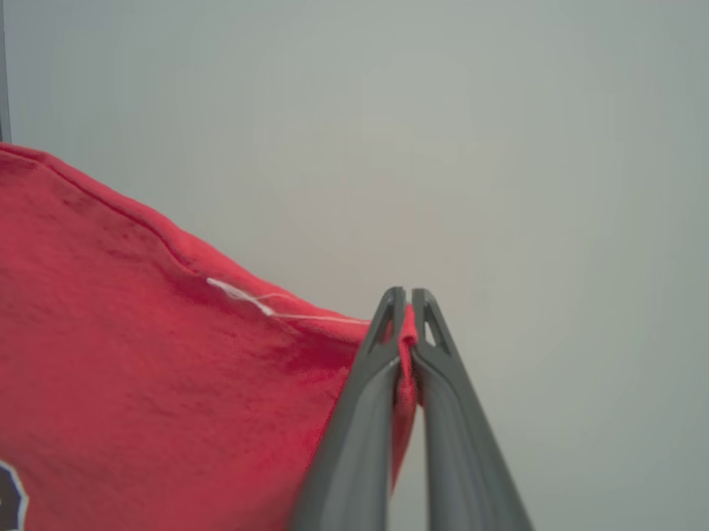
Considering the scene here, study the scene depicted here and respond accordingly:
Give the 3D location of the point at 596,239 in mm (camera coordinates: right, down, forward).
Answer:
(242, -26, 340)

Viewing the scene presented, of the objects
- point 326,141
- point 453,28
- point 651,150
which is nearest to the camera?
point 651,150

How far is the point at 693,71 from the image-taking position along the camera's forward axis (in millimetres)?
297

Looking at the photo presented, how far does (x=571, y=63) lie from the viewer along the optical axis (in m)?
0.329

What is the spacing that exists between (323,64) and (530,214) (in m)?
0.283

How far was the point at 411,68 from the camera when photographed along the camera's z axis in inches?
15.00

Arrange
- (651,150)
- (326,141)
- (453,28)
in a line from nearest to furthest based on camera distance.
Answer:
(651,150), (453,28), (326,141)

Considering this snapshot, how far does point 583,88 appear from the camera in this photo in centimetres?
32.8

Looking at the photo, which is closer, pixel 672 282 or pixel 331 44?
pixel 672 282

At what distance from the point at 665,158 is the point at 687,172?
25mm

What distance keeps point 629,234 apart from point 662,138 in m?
0.096

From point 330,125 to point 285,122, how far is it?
2.27 inches

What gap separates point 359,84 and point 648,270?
0.359 m

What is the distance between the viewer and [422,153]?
39.1cm

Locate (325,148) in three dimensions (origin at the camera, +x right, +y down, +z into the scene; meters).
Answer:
(-0.034, -0.137, 0.428)

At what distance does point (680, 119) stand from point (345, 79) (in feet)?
1.119

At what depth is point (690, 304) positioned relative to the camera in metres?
0.319

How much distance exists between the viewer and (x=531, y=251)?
14.52 inches

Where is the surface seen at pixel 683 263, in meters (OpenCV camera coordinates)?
(0.320, -0.002, 0.317)

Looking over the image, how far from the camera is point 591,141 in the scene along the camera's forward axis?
0.331 m

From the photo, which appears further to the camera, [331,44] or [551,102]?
[331,44]

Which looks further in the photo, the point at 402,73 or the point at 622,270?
the point at 402,73

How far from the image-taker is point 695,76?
0.297 m
